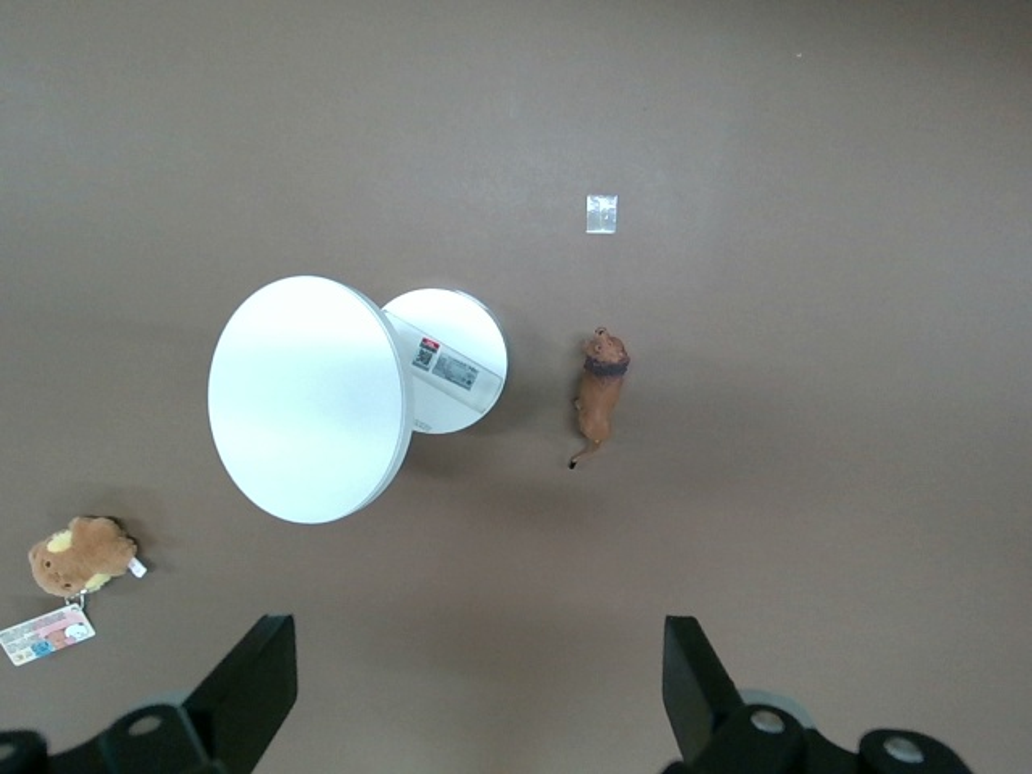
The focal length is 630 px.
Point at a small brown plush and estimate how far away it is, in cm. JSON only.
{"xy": [81, 557], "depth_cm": 54.1}
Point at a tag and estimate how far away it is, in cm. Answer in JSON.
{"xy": [58, 629], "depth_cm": 58.6}
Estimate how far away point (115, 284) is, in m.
0.522
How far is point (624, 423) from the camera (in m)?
0.541
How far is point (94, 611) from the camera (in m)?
0.584
